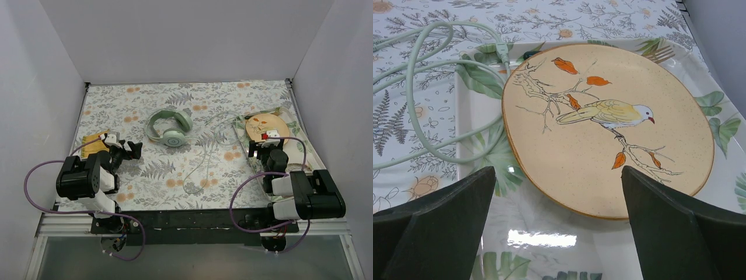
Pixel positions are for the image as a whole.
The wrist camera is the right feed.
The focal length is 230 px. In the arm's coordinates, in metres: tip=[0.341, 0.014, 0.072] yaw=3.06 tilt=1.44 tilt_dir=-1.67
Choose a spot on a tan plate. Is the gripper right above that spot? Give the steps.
Tan plate: pixel (606, 129)
Where the gripper would land: (552, 188)
Gap right in the picture ≈ 0.054 m
Gap up in the picture ≈ 0.071 m
Picture right, in the arm's axes = (cos(yaw), sin(yaw)) = (cos(3.06), sin(3.06)) = (-0.997, 0.082)
Picture up, in the arm's axes = (-sin(yaw), cos(yaw)) = (-0.082, -0.997)
Move = gap right × picture right + gap up × picture up = 0.054 × (-0.997, 0.082) + 0.071 × (-0.082, -0.997) = (-0.060, -0.066) m
Goal = tip + move = (0.341, 0.014) + (-0.060, -0.066) = (0.281, -0.052) m
Distance to move = √((-0.060)² + (-0.066)²) = 0.089 m
Lined up (within 0.02 m)? 0.089 ≥ 0.02, so no
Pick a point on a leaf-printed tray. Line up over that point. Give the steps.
Leaf-printed tray: pixel (722, 134)
Where the gripper would land: (552, 188)
Gap right in the picture ≈ 0.201 m
Gap up in the picture ≈ 0.087 m
Picture right, in the arm's axes = (cos(yaw), sin(yaw)) = (cos(3.06), sin(3.06)) = (-0.997, 0.082)
Picture up, in the arm's axes = (-sin(yaw), cos(yaw)) = (-0.082, -0.997)
Move = gap right × picture right + gap up × picture up = 0.201 × (-0.997, 0.082) + 0.087 × (-0.082, -0.997) = (-0.208, -0.070) m
Goal = tip + move = (0.341, 0.014) + (-0.208, -0.070) = (0.133, -0.056) m
Distance to move = √((-0.208)² + (-0.070)²) = 0.219 m
Already lined up (within 0.02 m)? 0.219 ≥ 0.02, so no
